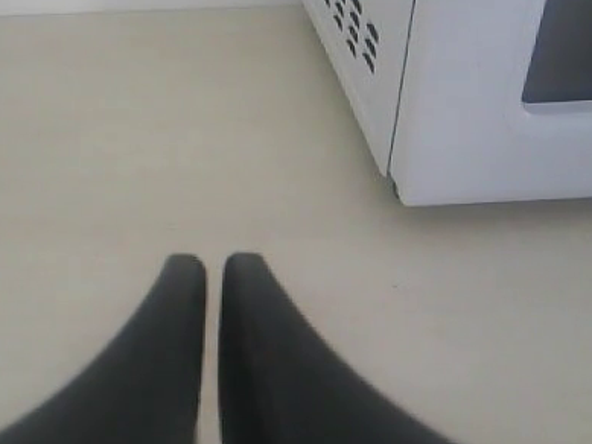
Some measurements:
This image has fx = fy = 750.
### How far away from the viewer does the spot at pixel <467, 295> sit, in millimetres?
366mm.

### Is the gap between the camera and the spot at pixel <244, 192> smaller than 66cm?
Yes.

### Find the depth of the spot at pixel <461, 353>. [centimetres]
33.8cm.

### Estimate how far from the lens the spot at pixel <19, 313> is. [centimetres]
34.4cm.

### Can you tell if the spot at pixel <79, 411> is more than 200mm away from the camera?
No.

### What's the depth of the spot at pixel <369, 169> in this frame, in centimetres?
44.8cm.

